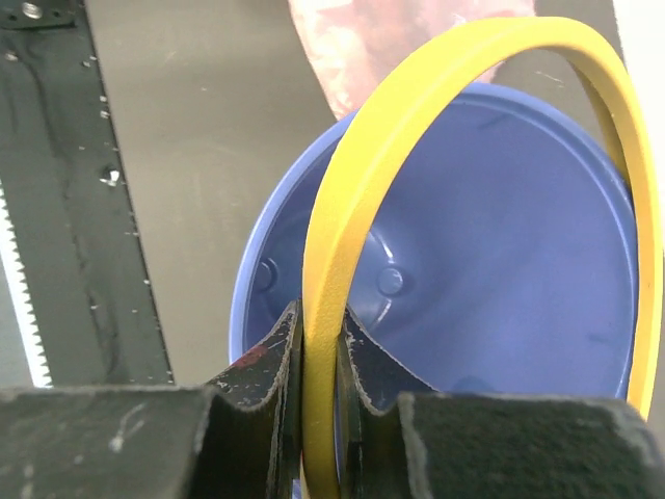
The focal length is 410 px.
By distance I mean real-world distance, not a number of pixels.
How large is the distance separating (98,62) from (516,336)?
19.23 inches

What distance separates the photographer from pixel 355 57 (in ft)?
1.63

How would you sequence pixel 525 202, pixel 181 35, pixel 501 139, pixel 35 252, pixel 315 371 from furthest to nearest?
pixel 181 35
pixel 35 252
pixel 525 202
pixel 501 139
pixel 315 371

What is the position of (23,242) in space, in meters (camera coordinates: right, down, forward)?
(-0.317, -0.010, 0.412)

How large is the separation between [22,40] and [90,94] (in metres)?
0.08

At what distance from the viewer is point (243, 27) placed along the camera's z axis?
0.47 metres

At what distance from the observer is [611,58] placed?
16.4 centimetres

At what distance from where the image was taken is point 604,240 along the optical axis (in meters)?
0.24

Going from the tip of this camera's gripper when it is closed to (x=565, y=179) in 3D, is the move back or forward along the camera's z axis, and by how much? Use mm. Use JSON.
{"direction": "forward", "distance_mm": 87}

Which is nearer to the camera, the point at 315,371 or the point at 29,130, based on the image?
the point at 315,371

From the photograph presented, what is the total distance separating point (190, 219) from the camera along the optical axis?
454mm

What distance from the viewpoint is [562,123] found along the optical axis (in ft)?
0.69

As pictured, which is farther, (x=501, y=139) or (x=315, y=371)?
(x=501, y=139)

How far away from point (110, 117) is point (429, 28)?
15.85 inches

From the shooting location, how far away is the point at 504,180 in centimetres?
24.6

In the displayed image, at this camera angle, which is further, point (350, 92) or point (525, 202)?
point (350, 92)

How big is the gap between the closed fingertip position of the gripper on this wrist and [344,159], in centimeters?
5.8

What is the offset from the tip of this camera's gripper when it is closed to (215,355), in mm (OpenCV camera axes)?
(-128, 95, 308)

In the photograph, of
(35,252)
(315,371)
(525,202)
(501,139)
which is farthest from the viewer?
(35,252)

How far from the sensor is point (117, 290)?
433mm

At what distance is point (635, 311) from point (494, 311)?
3.13 inches

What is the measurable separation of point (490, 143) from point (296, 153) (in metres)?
0.29

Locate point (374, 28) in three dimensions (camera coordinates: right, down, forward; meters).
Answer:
(0.053, -0.280, 0.504)

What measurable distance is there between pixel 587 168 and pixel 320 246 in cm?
19.4

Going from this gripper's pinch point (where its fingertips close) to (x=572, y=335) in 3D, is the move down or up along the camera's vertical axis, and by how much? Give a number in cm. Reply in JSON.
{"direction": "down", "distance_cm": 3.3}

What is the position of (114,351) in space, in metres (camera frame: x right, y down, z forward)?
(-0.232, 0.105, 0.431)

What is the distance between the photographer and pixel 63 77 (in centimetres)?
42.5
